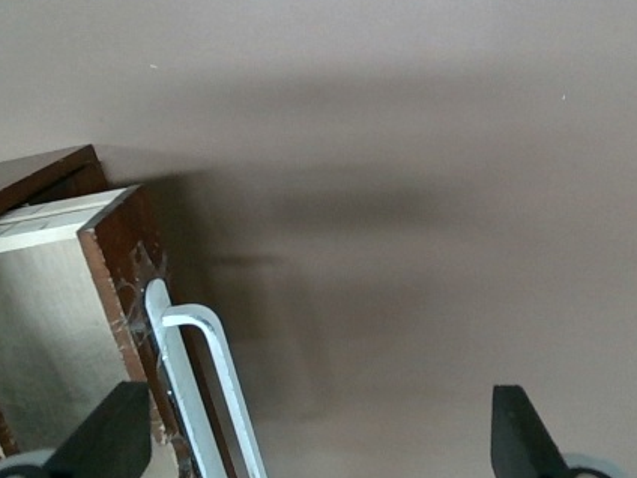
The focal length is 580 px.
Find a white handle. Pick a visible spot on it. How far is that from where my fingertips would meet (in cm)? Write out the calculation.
Where the fingertips would meet: pixel (316, 365), depth ≈ 16.3 cm
White handle: pixel (166, 316), depth ≈ 35.5 cm
Forward = object depth - fingertip depth = 35.5 - 16.3 = 19.2 cm
Right of the fingertips ≈ -10.6 cm
Down from the fingertips ≈ 3.2 cm
Total distance = √(forward² + right² + down²) = √(19.2² + (-10.6)² + 3.2²) = 22.2 cm
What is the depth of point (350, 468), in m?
0.59
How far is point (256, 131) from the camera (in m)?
0.48
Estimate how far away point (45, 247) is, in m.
0.38
